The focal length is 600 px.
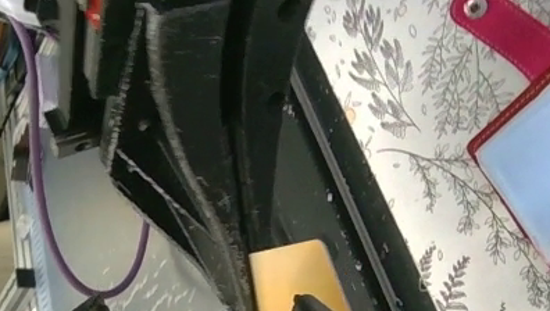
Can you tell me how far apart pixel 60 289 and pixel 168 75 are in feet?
1.97

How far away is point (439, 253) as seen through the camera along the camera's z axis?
317 mm

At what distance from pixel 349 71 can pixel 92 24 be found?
241 mm

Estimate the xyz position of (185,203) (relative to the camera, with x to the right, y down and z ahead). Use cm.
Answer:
(-3.2, 1.7, 20.8)

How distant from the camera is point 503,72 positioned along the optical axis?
1.015 ft

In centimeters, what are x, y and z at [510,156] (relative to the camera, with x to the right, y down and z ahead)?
(10.6, 0.1, 29.0)

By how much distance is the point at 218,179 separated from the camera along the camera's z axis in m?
0.19

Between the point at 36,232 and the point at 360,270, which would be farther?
the point at 36,232

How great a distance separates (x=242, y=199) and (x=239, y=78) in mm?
41

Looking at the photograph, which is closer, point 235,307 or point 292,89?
point 235,307

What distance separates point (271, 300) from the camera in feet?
0.67

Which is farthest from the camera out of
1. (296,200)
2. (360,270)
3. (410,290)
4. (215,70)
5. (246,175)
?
(296,200)

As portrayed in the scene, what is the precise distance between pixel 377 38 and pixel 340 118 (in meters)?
0.05

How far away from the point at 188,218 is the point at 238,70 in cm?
6.0

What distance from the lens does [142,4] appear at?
154mm

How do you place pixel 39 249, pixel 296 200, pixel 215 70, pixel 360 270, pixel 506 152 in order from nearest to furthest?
pixel 215 70
pixel 506 152
pixel 360 270
pixel 296 200
pixel 39 249

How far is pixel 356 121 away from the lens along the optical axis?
1.235ft

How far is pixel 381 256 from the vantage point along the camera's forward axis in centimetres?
34.7

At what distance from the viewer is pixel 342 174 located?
1.245 feet

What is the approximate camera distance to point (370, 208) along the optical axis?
35.8 centimetres

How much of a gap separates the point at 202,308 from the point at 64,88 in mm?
300

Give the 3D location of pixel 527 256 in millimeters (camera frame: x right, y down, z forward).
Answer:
(114, 47, 284)

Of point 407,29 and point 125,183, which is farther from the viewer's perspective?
point 407,29
